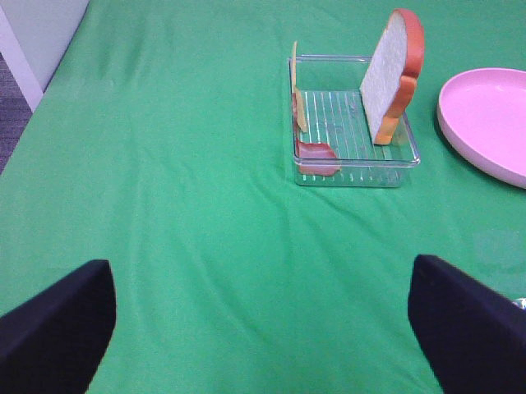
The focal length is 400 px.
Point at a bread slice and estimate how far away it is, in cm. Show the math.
Pixel: (388, 86)
Endpoints: (370, 130), (417, 17)
Size in the image = sqrt((417 - 370)^2 + (130 - 17)^2) = 122 px
Real size: about 13.9 cm
Depth = focal length * real size / size in the image = 400 * 13.9 / 122 = 45.6 cm
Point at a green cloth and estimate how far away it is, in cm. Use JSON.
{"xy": [261, 283], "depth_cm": 38.5}
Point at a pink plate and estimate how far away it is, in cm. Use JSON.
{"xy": [481, 111], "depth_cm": 54.8}
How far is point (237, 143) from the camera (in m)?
0.50
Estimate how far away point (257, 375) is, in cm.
33.4
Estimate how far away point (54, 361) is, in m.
0.09
